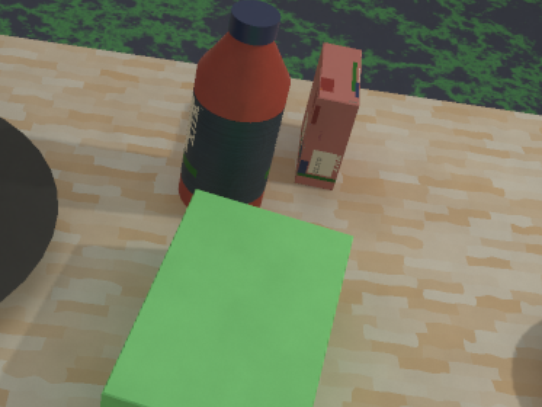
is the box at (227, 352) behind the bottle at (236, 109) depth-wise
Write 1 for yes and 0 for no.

0

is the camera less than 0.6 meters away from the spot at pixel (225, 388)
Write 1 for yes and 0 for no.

1

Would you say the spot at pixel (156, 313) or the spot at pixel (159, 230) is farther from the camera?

the spot at pixel (159, 230)

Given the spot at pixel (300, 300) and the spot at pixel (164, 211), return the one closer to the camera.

the spot at pixel (300, 300)

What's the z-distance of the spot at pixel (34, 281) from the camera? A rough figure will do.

around 0.54 meters

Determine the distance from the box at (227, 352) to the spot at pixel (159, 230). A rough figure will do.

around 0.15 meters

